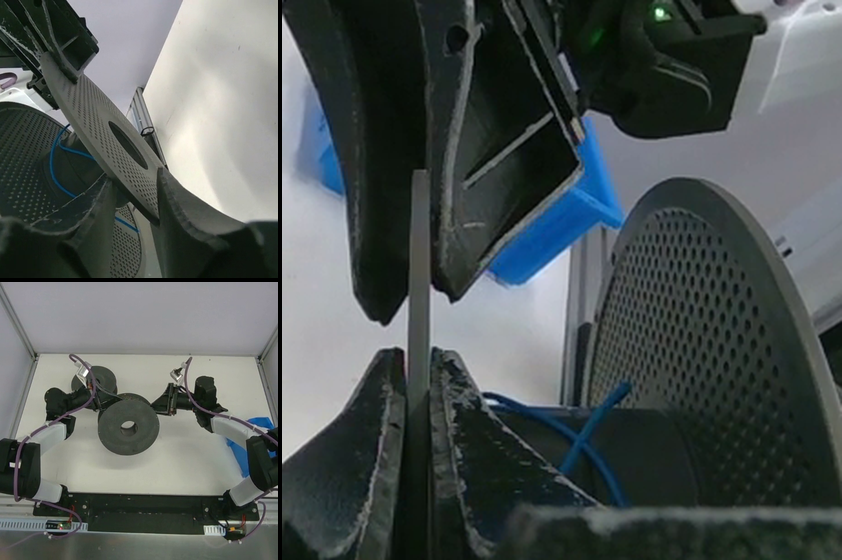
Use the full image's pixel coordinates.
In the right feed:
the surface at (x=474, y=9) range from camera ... 252 millimetres
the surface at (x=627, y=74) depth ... 354 millimetres
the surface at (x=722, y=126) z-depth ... 395 millimetres
